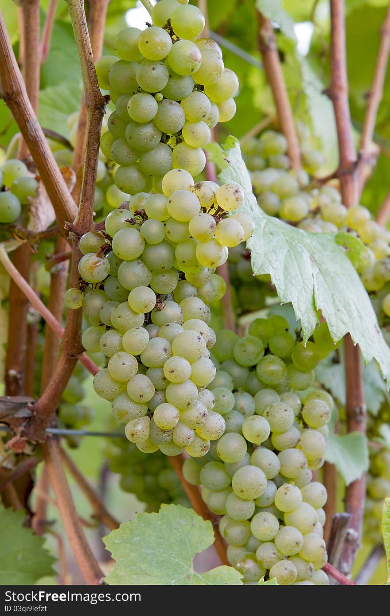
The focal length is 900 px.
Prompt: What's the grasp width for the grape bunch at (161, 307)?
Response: 6.9 centimetres

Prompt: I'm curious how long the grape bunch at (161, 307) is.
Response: 13.6 centimetres

